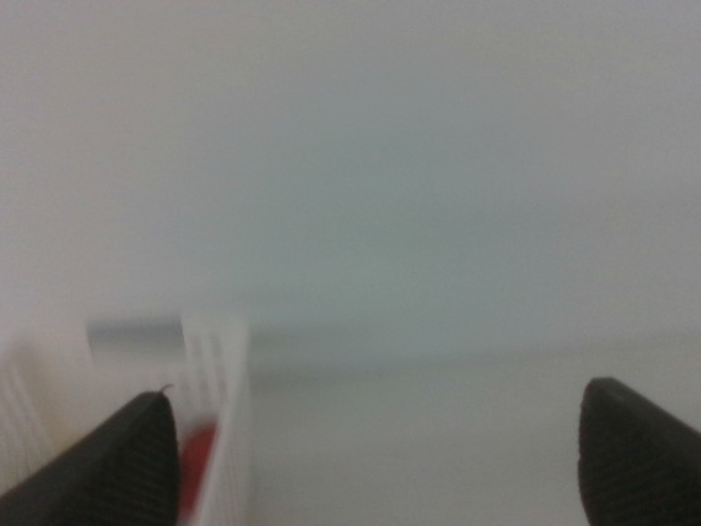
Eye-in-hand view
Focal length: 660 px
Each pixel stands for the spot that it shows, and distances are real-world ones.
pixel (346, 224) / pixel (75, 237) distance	9.1 inches
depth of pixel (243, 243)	23.1 inches
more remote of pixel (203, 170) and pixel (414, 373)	Pixel (414, 373)
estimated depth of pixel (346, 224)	23.2 inches
